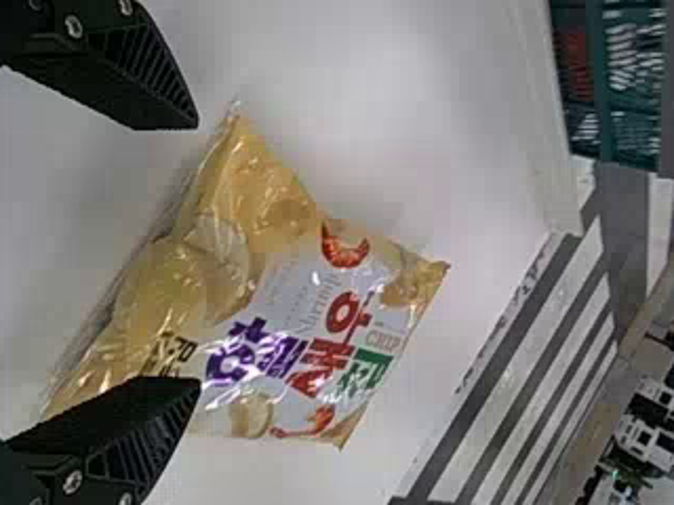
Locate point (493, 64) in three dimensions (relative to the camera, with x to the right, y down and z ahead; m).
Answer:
(0.150, -0.180, 0.426)

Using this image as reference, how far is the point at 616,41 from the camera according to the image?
379mm

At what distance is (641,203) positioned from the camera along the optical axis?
3.772 meters

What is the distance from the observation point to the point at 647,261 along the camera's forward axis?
4834 millimetres

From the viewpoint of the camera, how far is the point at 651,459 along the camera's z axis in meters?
7.641

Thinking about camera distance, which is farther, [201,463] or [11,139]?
[201,463]

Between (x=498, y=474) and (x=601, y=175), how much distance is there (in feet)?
8.479

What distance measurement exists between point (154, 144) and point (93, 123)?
31 millimetres

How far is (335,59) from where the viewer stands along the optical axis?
311mm

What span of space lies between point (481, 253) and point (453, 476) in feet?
9.763

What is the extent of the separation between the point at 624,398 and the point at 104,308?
7807 mm

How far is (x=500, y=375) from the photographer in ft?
9.667

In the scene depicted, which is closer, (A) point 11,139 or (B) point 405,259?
(A) point 11,139

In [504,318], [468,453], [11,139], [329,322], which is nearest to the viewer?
[11,139]

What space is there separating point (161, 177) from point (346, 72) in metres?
0.148

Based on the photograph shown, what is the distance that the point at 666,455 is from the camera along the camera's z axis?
7.594 metres

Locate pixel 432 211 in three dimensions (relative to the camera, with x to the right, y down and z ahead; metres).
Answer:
(0.094, -0.040, 0.445)

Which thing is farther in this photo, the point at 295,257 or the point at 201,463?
the point at 201,463

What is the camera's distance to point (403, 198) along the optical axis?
1.344 ft

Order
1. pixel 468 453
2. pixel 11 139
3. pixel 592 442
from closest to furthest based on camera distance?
pixel 11 139
pixel 468 453
pixel 592 442

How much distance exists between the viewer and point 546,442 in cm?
464.8

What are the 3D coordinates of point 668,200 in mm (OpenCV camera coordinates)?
(3447, -537, 4514)

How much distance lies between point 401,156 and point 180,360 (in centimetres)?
23.9
